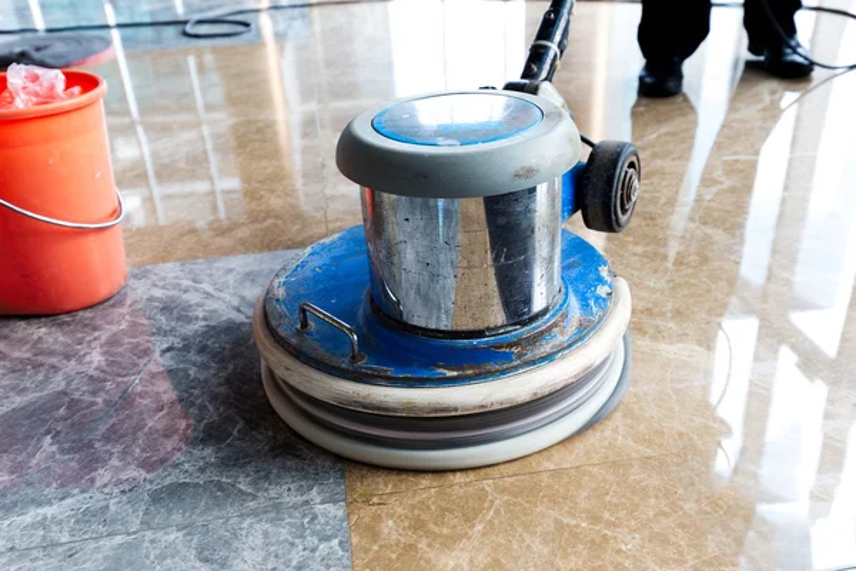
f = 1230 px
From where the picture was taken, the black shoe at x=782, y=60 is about 3.02m away.
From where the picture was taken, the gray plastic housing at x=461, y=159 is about 1.38m away.
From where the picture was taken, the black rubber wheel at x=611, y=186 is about 1.56m away.
